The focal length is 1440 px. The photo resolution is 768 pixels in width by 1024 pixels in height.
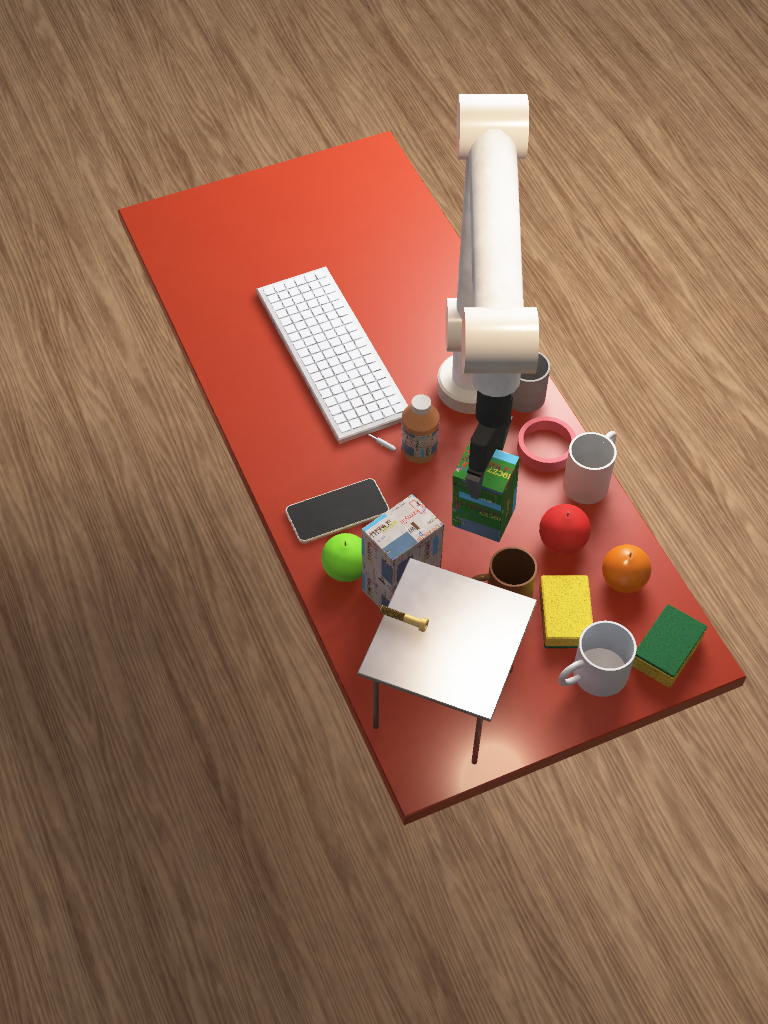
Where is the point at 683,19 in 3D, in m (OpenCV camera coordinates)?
(0.870, -1.431, 4.174)

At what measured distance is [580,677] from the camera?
2.024 metres

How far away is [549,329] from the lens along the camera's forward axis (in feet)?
11.442

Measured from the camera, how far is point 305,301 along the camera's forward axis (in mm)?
2441

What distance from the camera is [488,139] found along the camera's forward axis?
187.0cm

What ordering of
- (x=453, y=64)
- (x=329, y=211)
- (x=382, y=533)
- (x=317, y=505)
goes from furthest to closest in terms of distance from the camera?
(x=453, y=64) → (x=329, y=211) → (x=317, y=505) → (x=382, y=533)

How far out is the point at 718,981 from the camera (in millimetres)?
2595

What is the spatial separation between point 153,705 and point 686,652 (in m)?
1.265

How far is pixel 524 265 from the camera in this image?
3.609 meters

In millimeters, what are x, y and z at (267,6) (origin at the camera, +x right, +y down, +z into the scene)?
(-341, -1478, 4198)

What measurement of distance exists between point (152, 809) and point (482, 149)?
1.502m

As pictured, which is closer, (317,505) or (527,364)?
(527,364)

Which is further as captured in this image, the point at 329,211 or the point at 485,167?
the point at 329,211

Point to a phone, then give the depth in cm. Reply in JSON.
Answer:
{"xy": [336, 510], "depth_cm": 220.3}

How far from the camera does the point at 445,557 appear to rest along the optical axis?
7.103 ft

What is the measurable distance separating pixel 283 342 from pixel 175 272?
0.253 metres

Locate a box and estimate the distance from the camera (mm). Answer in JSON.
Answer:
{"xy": [398, 546], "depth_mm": 1980}

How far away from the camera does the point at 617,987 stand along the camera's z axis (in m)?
2.588

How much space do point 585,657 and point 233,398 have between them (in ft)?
2.432
